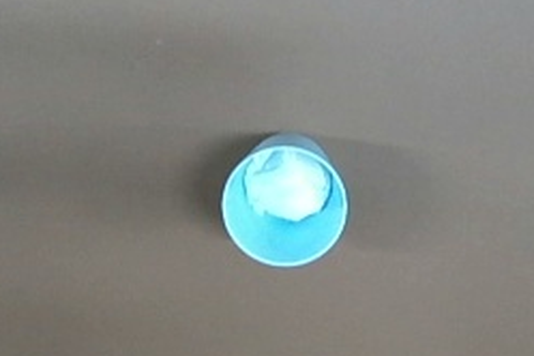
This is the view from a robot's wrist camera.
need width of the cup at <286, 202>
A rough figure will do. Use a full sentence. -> The cup at <286, 202> is approximately 8 cm in width.
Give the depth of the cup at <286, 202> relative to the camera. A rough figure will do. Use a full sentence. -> The cup at <286, 202> lies at roughly 57 cm from the camera.
